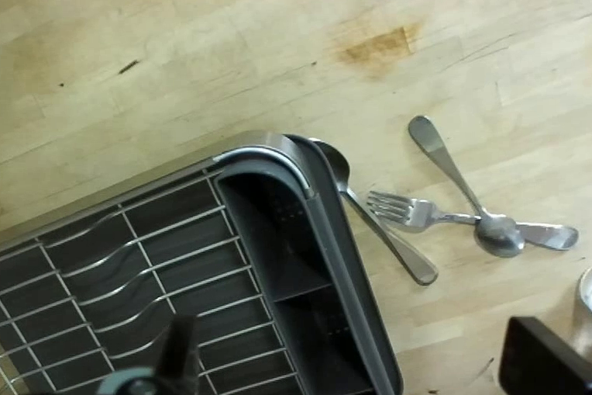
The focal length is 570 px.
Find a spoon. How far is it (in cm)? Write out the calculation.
Position in the image: (500, 239)
Opposite edges: (408, 128), (515, 255)
Apparent span = sqrt((515 - 408)**2 + (255 - 128)**2) = 166 px
Physical span ~ 16.0 cm
Depth = focal length * physical span / apparent span = 570 * 16.0 / 166 = 54.9 cm
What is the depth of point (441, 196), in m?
0.526
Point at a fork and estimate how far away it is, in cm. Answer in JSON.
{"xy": [413, 214], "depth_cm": 52.3}
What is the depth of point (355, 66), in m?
0.489
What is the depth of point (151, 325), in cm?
56.0
